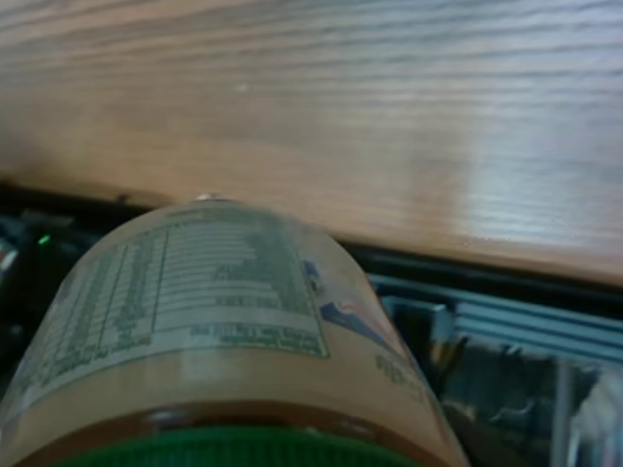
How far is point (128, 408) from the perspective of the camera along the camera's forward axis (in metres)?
0.062

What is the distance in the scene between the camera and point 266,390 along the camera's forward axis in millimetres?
66

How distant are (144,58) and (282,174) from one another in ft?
0.295

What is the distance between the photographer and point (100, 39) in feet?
0.778

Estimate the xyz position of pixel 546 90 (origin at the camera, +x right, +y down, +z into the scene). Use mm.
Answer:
(78, -48, 201)

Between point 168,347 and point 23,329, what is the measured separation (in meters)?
0.335

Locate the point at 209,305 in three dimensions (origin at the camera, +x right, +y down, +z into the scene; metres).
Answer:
(-0.014, 0.010, 0.076)

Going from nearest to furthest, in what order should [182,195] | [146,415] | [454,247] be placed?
[146,415], [454,247], [182,195]

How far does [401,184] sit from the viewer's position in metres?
0.271

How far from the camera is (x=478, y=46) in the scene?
0.192 m

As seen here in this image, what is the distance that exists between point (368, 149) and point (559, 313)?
0.424 feet

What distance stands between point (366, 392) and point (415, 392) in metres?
0.010

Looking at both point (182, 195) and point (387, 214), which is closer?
point (387, 214)

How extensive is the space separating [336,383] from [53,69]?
0.256 metres

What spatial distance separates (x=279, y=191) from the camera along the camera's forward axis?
30.6 centimetres

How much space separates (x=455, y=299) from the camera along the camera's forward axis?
309 mm

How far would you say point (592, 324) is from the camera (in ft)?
0.973

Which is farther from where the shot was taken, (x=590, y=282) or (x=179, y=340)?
(x=590, y=282)

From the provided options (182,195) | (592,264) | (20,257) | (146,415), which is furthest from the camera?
(20,257)

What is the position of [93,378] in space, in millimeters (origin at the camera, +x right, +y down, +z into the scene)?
(-27, 18, 67)

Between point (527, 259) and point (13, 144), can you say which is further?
point (13, 144)

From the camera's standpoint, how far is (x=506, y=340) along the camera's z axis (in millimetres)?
329
